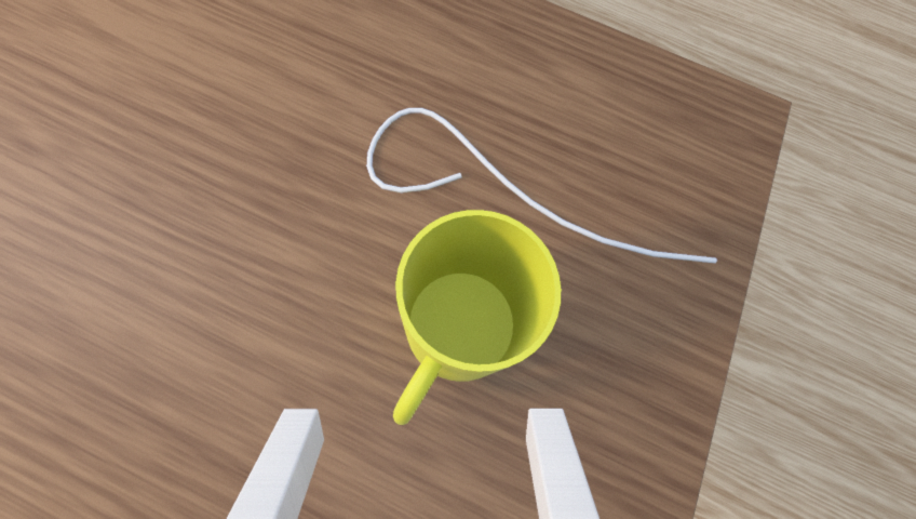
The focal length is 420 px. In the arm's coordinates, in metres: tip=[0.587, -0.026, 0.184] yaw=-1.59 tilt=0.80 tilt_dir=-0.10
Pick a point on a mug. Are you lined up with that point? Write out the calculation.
Mug: at (473, 300)
Going straight down, the gripper lands at: (425, 410)
Error right in the image ≈ 0.035 m
Error up in the image ≈ 0.079 m
Image right, in the arm's axes = (cos(yaw), sin(yaw)) = (cos(-1.59), sin(-1.59)) = (-0.019, -1.000)
Image up, in the arm's axes = (-sin(yaw), cos(yaw)) = (1.000, -0.019)
Move = error right × image right + error up × image up = 0.035 × (-0.019, -1.000) + 0.079 × (1.000, -0.019) = (0.078, -0.037) m
New position = tip + move = (0.587, -0.026) + (0.078, -0.037) = (0.665, -0.063) m
Distance to move = √(0.078² + (-0.037)²) = 0.086 m
Lined up (within 0.02 m)? 0.086 ≥ 0.02, so no
